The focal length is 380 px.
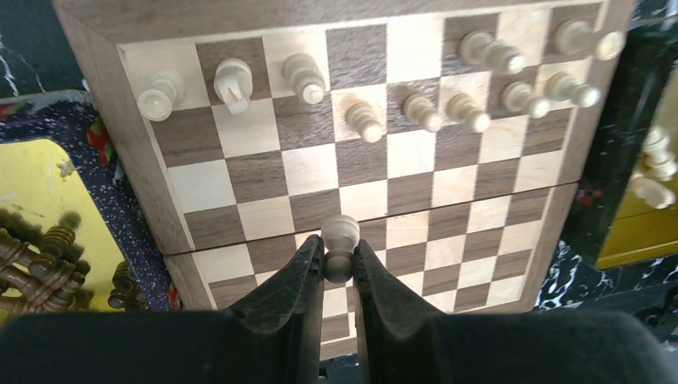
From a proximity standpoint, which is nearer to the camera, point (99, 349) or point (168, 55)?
point (99, 349)

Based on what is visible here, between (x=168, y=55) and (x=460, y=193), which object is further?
(x=460, y=193)

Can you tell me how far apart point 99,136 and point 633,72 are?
298 mm

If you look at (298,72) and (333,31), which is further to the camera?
(333,31)

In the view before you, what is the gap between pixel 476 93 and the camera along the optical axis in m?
0.22

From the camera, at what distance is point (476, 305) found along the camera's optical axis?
12.75 inches

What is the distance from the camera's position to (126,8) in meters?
0.16

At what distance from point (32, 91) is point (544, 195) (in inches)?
12.51

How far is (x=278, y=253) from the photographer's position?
0.812 ft

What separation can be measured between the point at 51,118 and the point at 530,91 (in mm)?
237

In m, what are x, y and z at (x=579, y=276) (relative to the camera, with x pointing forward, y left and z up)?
(0.376, -0.246, -0.086)

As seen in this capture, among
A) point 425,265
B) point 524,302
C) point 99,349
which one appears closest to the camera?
point 99,349

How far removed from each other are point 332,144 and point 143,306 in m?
0.17

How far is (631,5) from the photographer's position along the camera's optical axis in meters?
0.21

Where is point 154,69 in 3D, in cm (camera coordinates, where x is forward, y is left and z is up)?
(17.6, 8.5, 5.7)

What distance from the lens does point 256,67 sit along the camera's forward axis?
185 mm

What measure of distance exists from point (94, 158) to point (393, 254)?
0.621 feet

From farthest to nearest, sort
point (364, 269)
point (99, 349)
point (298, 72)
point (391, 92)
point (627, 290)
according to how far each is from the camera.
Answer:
point (627, 290)
point (391, 92)
point (298, 72)
point (364, 269)
point (99, 349)

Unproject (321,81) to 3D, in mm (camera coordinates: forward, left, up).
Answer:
(158, 7, 46)

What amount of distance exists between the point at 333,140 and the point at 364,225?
0.07 metres

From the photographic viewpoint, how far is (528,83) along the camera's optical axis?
21.9 cm

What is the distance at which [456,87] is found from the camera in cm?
21.1

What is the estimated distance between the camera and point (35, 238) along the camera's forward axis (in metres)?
0.23
